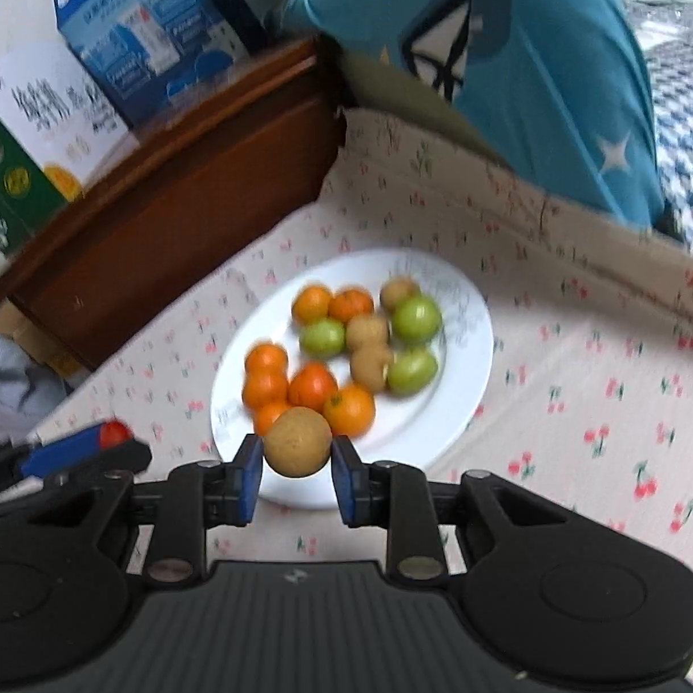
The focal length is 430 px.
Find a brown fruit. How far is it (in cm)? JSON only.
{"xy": [295, 444], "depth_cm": 14.0}
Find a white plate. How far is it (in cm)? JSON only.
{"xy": [413, 431], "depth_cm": 22.8}
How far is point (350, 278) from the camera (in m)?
0.34
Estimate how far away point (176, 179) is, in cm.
40.5
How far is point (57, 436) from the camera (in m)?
0.42
